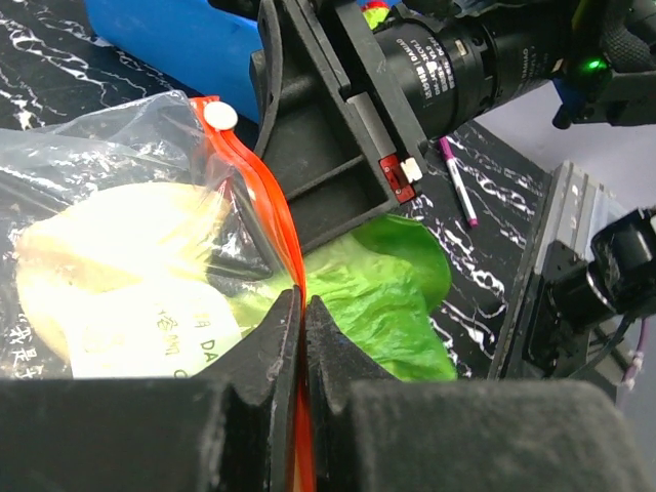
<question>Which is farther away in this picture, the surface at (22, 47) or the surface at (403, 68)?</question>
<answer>The surface at (22, 47).</answer>
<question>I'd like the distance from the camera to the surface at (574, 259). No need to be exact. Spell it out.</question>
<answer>Twenty-two inches.</answer>
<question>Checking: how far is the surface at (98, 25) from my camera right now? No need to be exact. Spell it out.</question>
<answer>Eighteen inches.</answer>
